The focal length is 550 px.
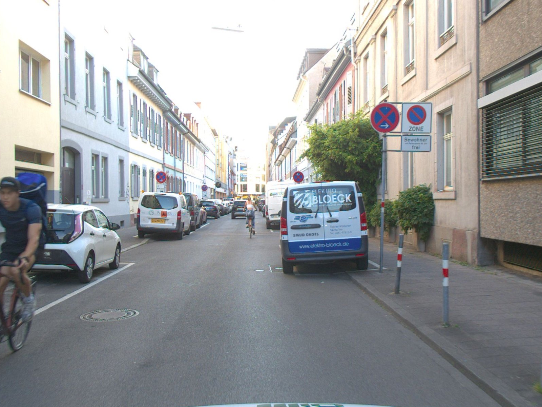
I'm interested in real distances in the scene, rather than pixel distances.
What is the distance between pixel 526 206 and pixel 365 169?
11.1 m

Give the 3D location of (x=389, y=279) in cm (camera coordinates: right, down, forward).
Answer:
(223, 135, 1028)

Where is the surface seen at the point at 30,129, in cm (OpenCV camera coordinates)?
(-717, -209, 1631)

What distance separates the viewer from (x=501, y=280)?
9.42 m

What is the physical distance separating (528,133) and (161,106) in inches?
1300

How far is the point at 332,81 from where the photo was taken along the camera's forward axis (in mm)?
31109

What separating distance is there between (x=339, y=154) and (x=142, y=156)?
17.4 m

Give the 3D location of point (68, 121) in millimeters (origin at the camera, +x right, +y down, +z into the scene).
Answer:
(-7411, -2848, 20003)

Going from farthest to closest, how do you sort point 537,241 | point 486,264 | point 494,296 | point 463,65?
point 463,65 → point 486,264 → point 537,241 → point 494,296

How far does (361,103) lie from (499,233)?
47.2 feet

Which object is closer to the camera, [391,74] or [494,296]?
[494,296]

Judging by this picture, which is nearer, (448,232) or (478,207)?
(478,207)

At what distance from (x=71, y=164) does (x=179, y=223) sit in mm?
4750

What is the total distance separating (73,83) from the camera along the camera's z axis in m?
20.9

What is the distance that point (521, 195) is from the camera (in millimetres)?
9620

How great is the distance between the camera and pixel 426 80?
48.6ft

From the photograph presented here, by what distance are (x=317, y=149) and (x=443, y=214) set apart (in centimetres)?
777

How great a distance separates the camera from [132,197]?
30.7 meters

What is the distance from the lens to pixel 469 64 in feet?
38.8

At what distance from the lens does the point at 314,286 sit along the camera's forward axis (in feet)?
33.1

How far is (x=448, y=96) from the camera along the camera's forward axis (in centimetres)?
1323

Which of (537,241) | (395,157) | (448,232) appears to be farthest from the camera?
(395,157)

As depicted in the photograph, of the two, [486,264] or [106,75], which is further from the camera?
[106,75]
